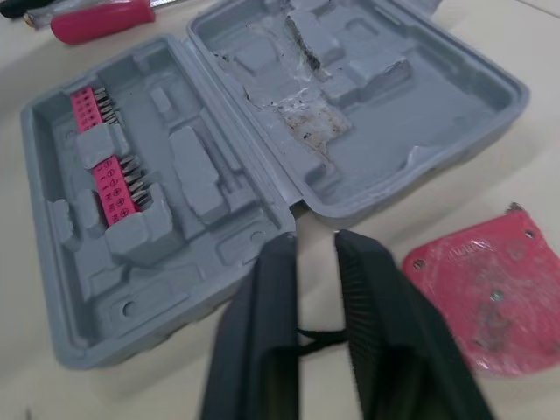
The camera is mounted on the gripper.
Q1. Please tell me the depth of the spot at pixel (333, 129) as seen from the camera.
A1. It's 207mm away.

Q2. Given the spot at pixel (257, 185) and the spot at pixel (112, 339), return the one farther from the camera.
A2. It would be the spot at pixel (257, 185).

Q3. Tell me the distance from the camera to the spot at pixel (26, 110).
A3. About 236mm.

Q4. Depth reading at the spot at pixel (317, 150)?
A4. The camera is 199mm from the spot at pixel (317, 150).

Q5. What's the range from the camera to the spot at pixel (94, 385)?
A5. Looks like 155mm.

Q6. How far off is the spot at pixel (117, 391) from whoever took this picture?
A6. I'd estimate 152mm.

